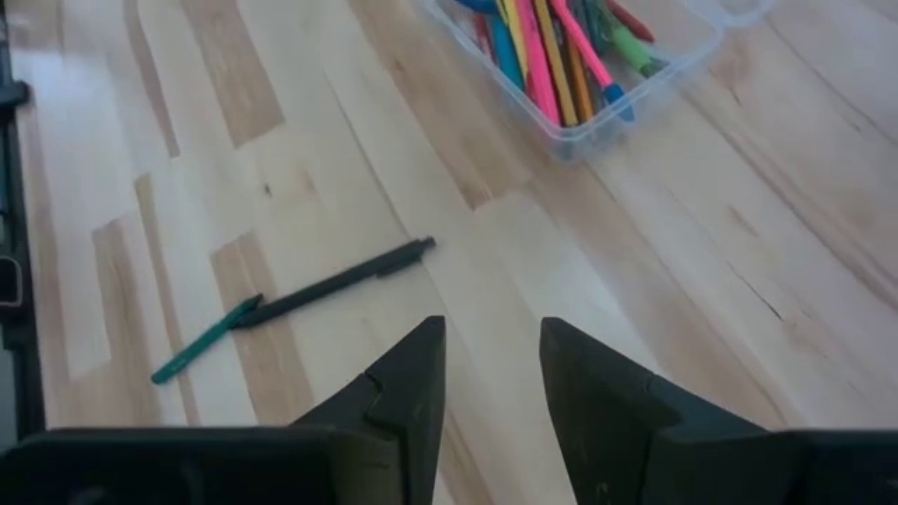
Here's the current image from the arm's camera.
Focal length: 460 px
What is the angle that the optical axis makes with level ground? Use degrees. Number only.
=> 66
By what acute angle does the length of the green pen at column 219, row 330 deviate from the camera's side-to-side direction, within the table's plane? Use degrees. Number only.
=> 39
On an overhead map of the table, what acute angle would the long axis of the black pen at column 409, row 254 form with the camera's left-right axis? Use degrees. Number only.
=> 20
